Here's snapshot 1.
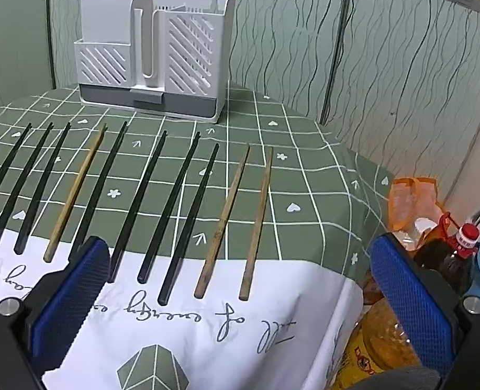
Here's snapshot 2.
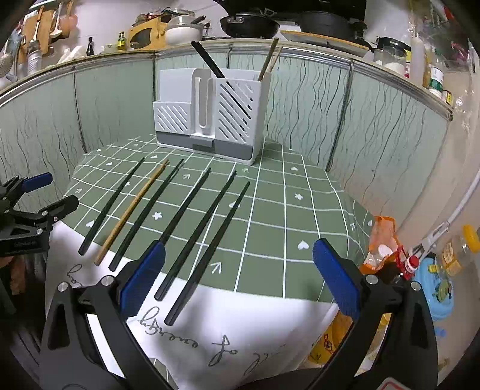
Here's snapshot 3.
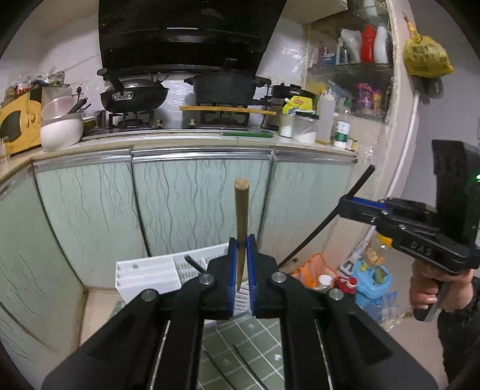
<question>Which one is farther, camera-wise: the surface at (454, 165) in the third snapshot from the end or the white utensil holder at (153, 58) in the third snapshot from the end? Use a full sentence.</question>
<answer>Of the pair the surface at (454, 165) in the third snapshot from the end and the white utensil holder at (153, 58) in the third snapshot from the end, the one farther out is the surface at (454, 165) in the third snapshot from the end.</answer>
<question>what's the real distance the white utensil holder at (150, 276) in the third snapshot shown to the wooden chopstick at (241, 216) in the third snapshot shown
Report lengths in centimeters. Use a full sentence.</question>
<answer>The real-world distance between the white utensil holder at (150, 276) in the third snapshot shown and the wooden chopstick at (241, 216) in the third snapshot shown is approximately 23.0 centimeters.</answer>
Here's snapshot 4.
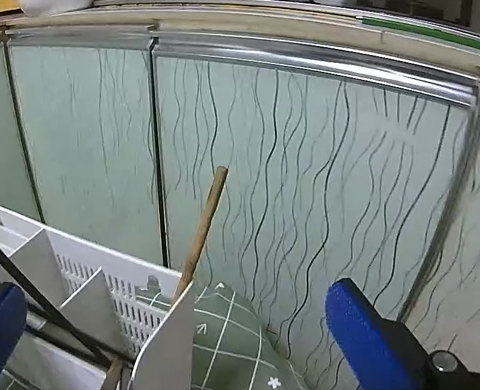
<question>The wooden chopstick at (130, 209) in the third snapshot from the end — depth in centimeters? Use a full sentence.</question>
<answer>In camera coordinates, the wooden chopstick at (130, 209) in the third snapshot from the end has a depth of 22.9 centimeters.</answer>
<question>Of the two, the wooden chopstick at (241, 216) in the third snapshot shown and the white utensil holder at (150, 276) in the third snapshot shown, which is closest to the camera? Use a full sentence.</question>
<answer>From the camera's viewpoint, the closer of the wooden chopstick at (241, 216) in the third snapshot shown and the white utensil holder at (150, 276) in the third snapshot shown is the wooden chopstick.</answer>
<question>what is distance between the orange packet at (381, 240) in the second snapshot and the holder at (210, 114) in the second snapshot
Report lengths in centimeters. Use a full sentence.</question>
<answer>Going straight from the orange packet at (381, 240) in the second snapshot to the holder at (210, 114) in the second snapshot covers 67.1 centimeters.</answer>
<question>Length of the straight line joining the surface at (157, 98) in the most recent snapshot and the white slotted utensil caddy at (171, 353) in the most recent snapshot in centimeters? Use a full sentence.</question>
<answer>From the surface at (157, 98) in the most recent snapshot to the white slotted utensil caddy at (171, 353) in the most recent snapshot it is 41.8 centimeters.</answer>
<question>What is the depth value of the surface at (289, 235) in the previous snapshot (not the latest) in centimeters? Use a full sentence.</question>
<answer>The surface at (289, 235) in the previous snapshot (not the latest) is at a depth of 78.5 centimeters.</answer>
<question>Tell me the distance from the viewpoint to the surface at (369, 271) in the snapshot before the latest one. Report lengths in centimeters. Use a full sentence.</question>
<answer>The surface at (369, 271) in the snapshot before the latest one appears at a camera distance of 74.1 centimeters.</answer>
